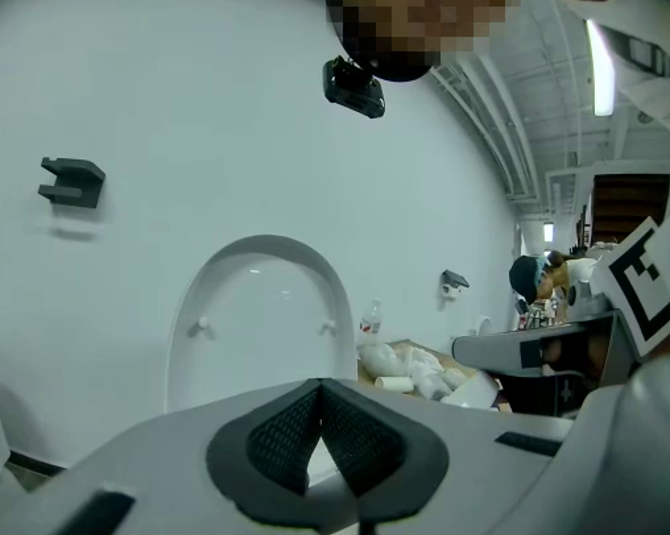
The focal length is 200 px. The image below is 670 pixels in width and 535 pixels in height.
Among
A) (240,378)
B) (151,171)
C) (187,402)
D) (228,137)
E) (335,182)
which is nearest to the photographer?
(187,402)

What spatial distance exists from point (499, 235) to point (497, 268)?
0.391 meters

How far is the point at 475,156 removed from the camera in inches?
64.74

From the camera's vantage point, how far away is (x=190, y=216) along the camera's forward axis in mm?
456

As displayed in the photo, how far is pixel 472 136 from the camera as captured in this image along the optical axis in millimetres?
1658

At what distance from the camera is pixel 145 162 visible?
37.3 cm

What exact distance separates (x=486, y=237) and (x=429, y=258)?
116.8 cm

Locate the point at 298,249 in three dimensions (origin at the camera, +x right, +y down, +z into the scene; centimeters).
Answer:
(-7.1, -3.6, 38.7)

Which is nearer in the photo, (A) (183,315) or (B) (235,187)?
(A) (183,315)

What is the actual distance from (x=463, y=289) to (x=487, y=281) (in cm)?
66.5

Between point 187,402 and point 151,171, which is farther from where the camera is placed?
point 151,171

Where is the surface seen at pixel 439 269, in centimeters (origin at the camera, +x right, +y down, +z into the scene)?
(64.1, 0.6, 116.3)

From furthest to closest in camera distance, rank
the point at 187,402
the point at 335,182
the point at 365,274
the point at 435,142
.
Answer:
the point at 435,142 > the point at 365,274 > the point at 335,182 > the point at 187,402

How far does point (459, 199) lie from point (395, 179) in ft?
2.533

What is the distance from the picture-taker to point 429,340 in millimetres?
1124

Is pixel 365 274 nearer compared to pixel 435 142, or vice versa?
pixel 365 274

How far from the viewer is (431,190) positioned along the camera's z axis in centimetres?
111.1

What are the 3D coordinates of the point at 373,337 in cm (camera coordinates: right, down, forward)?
(13.7, 24.2, 66.2)

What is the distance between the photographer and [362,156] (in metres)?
0.796

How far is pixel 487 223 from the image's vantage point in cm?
175.5

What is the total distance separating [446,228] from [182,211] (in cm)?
135.9

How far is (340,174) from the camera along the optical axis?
2.410 ft

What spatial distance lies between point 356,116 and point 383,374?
1003 millimetres
